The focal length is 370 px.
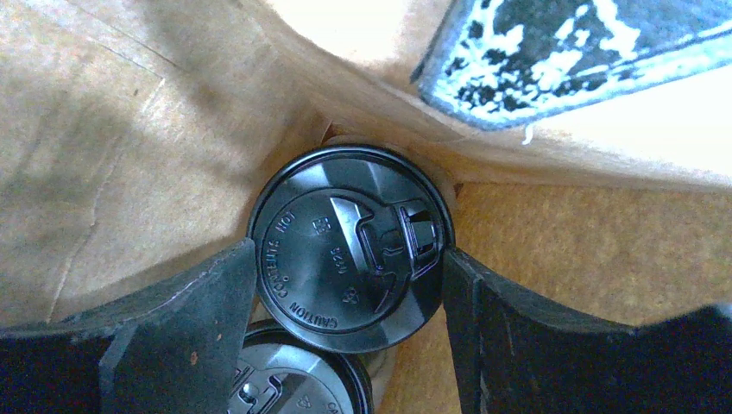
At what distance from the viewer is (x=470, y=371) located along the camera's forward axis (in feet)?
0.337

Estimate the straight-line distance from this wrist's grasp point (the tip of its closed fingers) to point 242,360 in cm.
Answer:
6.7

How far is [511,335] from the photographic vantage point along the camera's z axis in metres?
0.075

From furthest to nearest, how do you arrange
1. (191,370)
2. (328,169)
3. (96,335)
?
(328,169)
(191,370)
(96,335)

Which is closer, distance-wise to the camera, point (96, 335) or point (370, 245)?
point (96, 335)

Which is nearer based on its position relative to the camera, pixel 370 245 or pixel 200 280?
pixel 200 280

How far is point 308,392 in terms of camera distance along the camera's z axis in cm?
16.8

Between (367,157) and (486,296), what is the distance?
6.9 centimetres

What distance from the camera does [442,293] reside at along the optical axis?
0.140m

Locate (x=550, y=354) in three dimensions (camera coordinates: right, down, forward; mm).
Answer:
(30, 24, 59)

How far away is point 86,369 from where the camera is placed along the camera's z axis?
0.191ft

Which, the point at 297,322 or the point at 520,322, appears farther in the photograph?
the point at 297,322

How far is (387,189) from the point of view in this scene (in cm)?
14.1

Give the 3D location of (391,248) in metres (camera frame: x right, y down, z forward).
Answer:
(0.011, 0.017, 0.143)

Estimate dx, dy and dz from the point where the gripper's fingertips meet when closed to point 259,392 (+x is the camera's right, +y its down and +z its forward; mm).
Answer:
(-40, 67, 17)

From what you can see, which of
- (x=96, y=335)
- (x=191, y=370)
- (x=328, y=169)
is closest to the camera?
(x=96, y=335)

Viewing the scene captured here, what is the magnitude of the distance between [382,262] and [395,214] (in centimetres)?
1.9

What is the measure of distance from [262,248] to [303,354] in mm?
53

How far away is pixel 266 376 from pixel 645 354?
154 millimetres

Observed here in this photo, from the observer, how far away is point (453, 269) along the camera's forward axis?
122 mm

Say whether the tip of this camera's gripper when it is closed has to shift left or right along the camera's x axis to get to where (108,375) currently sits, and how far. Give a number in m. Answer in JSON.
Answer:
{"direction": "left", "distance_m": 0.038}

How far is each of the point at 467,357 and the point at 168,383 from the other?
78 millimetres

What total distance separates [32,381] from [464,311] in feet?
0.313

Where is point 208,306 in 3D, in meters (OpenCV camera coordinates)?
(-0.043, 0.028, 0.102)

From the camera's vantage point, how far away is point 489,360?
3.45 inches

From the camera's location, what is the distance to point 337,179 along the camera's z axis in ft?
0.466

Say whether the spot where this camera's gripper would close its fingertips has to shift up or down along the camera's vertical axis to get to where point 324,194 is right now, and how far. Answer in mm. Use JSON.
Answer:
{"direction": "up", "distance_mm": 22}
